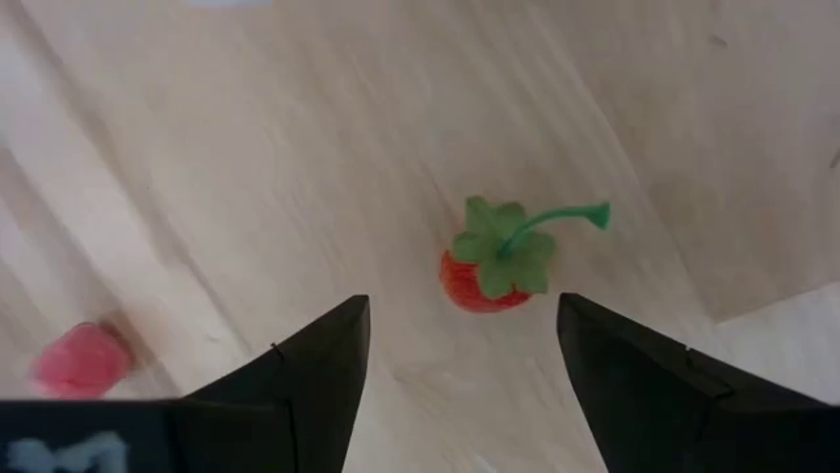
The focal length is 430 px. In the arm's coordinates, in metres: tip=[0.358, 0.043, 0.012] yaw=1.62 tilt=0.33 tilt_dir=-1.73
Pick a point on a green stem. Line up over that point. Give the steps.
Green stem: pixel (593, 212)
Spot straight below the gripper: (465, 308)
Error right in the picture ≈ 0.030 m
Error up in the picture ≈ 0.024 m
Picture right, in the arm's axes = (cos(yaw), sin(yaw)) = (cos(1.62), sin(1.62)) = (-0.049, 0.999)
Picture up, in the arm's axes = (-sin(yaw), cos(yaw)) = (-0.999, -0.049)
Move = error right × picture right + error up × picture up = 0.030 × (-0.049, 0.999) + 0.024 × (-0.999, -0.049) = (-0.025, 0.029) m
Target = tip + move = (0.358, 0.043) + (-0.025, 0.029) = (0.333, 0.072) m
Distance to move = √((-0.025)² + 0.029²) = 0.038 m
Already lined up (within 0.02 m)? 0.038 ≥ 0.02, so no
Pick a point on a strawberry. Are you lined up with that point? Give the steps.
Strawberry: pixel (494, 263)
Spot straight below the gripper: (465, 308)
Error right in the picture ≈ 0.007 m
Error up in the picture ≈ 0.013 m
Picture right, in the arm's axes = (cos(yaw), sin(yaw)) = (cos(1.62), sin(1.62)) = (-0.049, 0.999)
Picture up, in the arm's axes = (-sin(yaw), cos(yaw)) = (-0.999, -0.049)
Move = error right × picture right + error up × picture up = 0.007 × (-0.049, 0.999) + 0.013 × (-0.999, -0.049) = (-0.013, 0.006) m
Target = tip + move = (0.358, 0.043) + (-0.013, 0.006) = (0.345, 0.049) m
Distance to move = √((-0.013)² + 0.006²) = 0.014 m
Lined up (within 0.02 m)? 0.014 < 0.02, so yes
